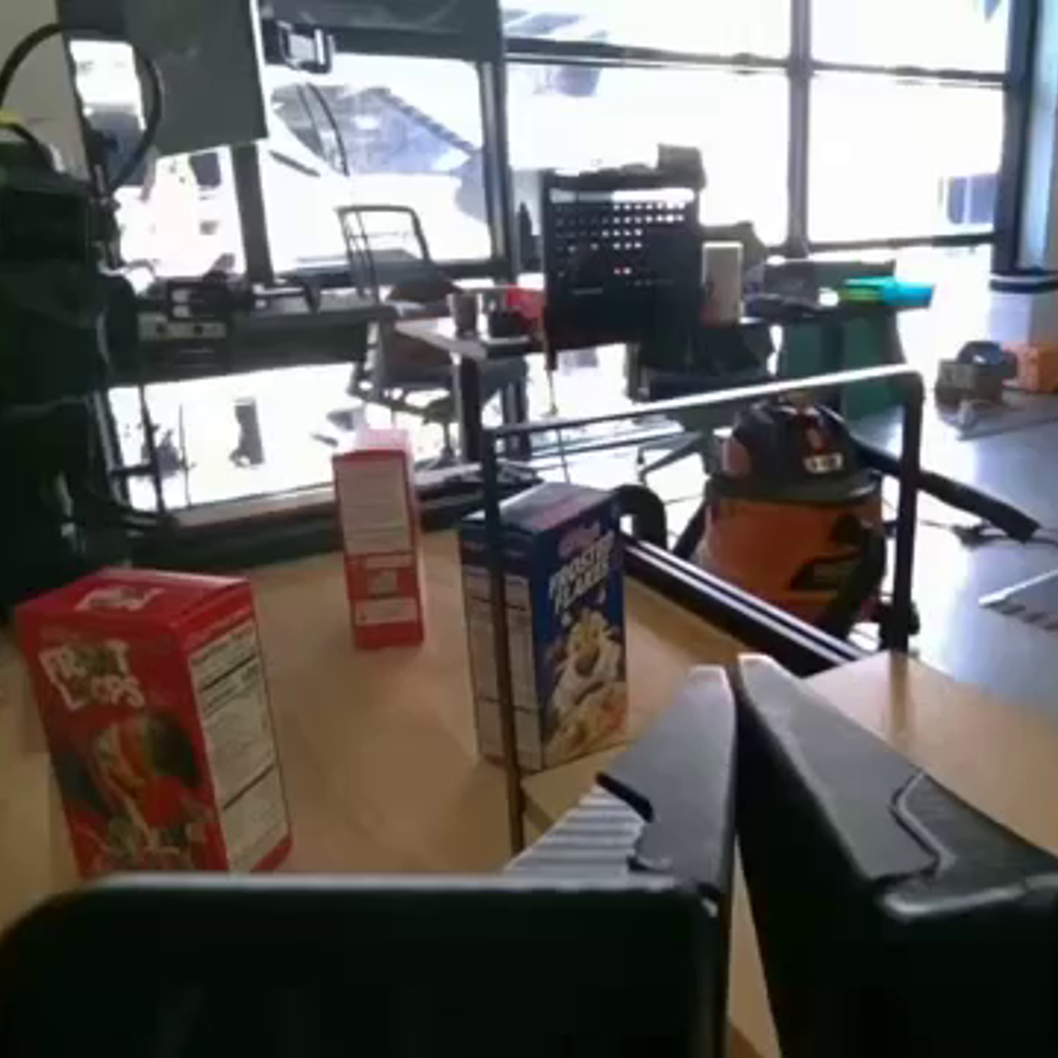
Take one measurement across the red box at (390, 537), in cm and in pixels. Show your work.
Real span ~ 4.4 cm
Edges: (341, 543), (417, 534)
Apparent span = sqrt((417 - 341)**2 + (543 - 534)**2) = 77 px
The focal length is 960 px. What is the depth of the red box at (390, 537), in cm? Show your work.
Distance from the camera = focal length * real span / apparent span = 960 * 4.4 / 77 = 54.9 cm
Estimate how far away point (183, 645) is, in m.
0.330
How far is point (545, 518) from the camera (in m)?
0.423
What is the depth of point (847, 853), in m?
0.063
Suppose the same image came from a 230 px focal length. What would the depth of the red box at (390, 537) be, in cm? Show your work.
Distance from the camera = focal length * real span / apparent span = 230 * 4.4 / 77 = 13.1 cm
